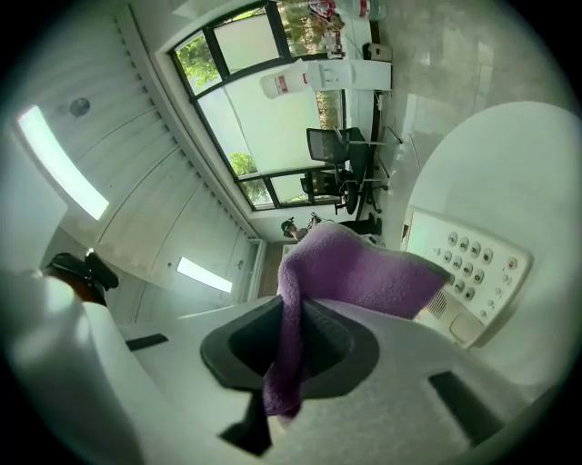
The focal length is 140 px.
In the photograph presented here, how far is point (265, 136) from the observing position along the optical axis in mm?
1955

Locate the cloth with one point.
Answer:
(360, 271)

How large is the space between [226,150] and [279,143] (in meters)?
0.994

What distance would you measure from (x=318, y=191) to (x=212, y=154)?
197.5cm

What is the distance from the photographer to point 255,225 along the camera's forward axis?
3524 millimetres

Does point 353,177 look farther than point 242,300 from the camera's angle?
No

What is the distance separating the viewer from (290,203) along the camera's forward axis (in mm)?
3207

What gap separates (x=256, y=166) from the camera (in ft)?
8.017

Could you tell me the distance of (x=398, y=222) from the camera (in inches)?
52.64

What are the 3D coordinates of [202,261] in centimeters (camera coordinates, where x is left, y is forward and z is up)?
(159.0, 212.0, -55.1)

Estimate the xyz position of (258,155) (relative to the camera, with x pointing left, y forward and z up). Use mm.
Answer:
(616, 2252, 1333)

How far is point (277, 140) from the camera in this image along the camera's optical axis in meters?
2.006

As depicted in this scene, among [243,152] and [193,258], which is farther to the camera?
[243,152]

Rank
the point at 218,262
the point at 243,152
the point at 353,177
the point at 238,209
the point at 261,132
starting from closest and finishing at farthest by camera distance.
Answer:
the point at 353,177, the point at 261,132, the point at 243,152, the point at 218,262, the point at 238,209

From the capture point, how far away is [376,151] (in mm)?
1622

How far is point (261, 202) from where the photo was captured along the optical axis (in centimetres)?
330.8

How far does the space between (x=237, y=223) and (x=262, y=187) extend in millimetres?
1144

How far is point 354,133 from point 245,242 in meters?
3.401
